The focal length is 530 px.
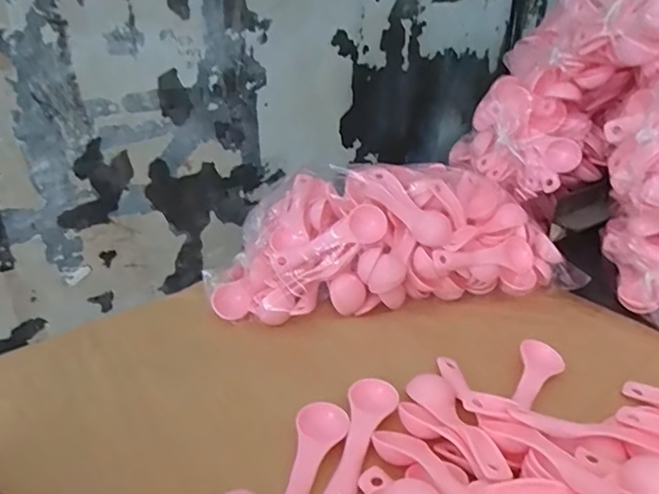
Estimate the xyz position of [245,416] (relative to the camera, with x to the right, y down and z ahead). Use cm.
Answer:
(-7.1, 14.4, 44.6)

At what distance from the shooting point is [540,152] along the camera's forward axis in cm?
57.7

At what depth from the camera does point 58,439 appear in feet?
1.227

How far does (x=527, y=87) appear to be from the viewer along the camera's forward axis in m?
0.565

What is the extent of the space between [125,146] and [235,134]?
21.3 cm

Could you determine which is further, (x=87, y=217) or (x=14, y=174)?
(x=87, y=217)

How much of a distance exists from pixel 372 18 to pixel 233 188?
19.28 inches

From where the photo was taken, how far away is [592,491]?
0.924ft

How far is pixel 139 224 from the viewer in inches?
38.89

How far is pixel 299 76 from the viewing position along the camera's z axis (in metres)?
1.099

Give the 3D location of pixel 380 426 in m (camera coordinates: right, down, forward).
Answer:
(0.035, 0.123, 0.362)

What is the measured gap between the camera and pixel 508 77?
0.603 metres

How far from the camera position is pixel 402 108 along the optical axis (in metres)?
1.294

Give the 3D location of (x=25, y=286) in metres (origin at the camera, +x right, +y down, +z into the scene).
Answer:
(-0.526, 0.069, 0.912)

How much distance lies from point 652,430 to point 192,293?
38.7 cm

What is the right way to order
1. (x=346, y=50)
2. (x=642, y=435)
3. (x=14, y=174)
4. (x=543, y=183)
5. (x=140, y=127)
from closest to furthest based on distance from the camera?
(x=642, y=435), (x=543, y=183), (x=14, y=174), (x=140, y=127), (x=346, y=50)

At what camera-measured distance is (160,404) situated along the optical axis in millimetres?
410

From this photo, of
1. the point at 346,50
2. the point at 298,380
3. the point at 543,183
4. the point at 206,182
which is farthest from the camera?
the point at 346,50

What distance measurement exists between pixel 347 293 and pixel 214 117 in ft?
2.128

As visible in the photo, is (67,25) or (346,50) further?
(346,50)

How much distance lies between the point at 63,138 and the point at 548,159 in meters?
0.748

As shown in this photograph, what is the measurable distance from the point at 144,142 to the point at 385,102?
58.1cm
